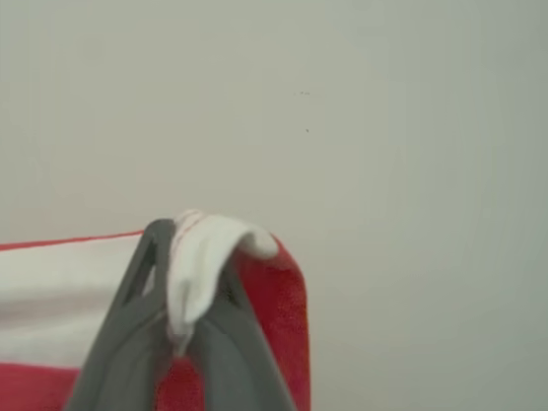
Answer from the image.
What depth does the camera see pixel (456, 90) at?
about 0.346 metres
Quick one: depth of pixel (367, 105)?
about 0.347 metres
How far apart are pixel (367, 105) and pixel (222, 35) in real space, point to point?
about 0.112 metres
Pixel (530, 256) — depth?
about 0.351 metres
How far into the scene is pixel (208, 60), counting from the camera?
about 0.344 metres
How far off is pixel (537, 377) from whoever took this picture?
about 0.353 metres
